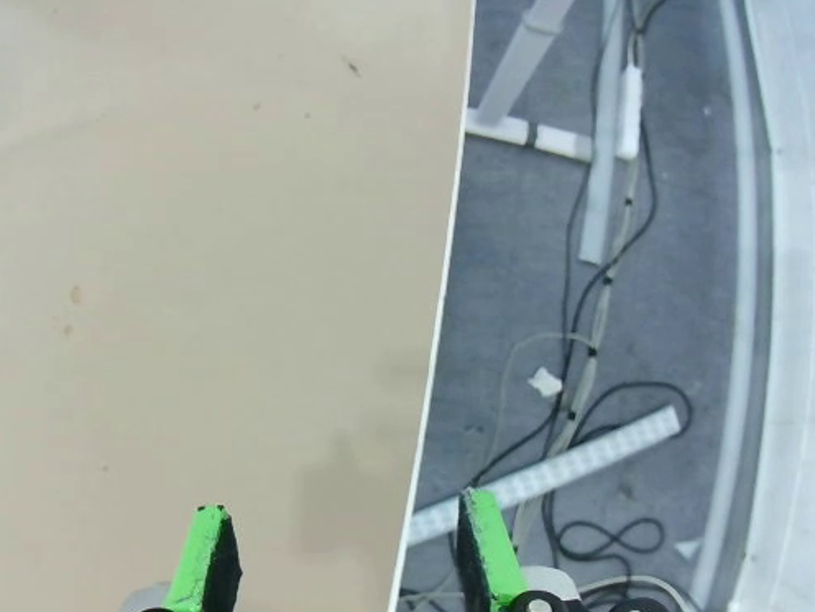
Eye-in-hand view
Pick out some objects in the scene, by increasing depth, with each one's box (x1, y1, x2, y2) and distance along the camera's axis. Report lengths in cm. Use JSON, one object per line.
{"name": "white power strip", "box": [406, 405, 682, 548], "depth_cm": 122.3}
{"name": "black cable", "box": [557, 517, 665, 563], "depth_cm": 122.7}
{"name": "white cable", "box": [513, 33, 644, 545], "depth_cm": 123.0}

